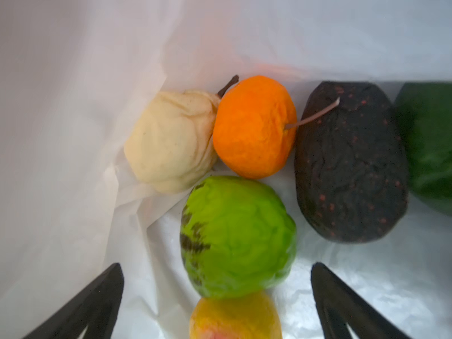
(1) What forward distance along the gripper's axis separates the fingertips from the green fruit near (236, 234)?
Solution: 0.008m
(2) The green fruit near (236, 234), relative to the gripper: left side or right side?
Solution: right
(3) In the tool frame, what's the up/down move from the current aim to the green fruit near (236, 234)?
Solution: 0.015m up
